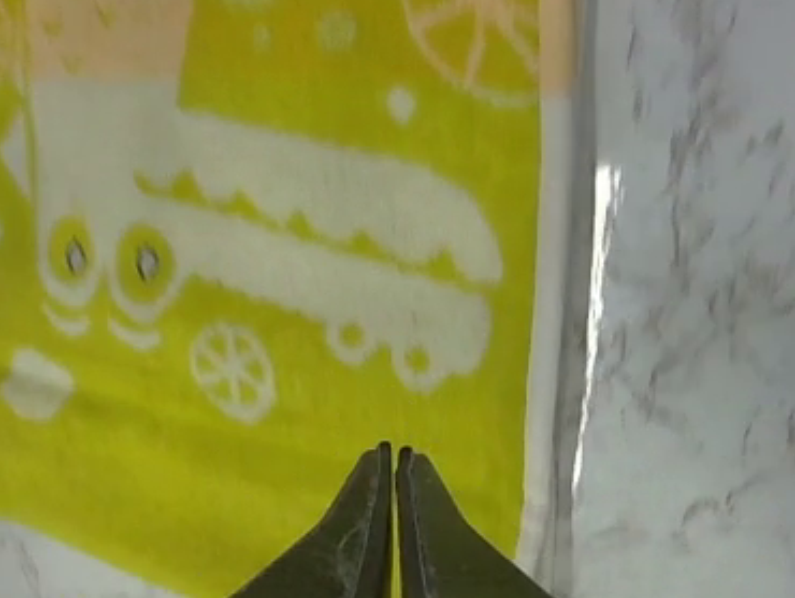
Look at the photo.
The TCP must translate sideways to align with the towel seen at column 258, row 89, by 0.036 m to the left.
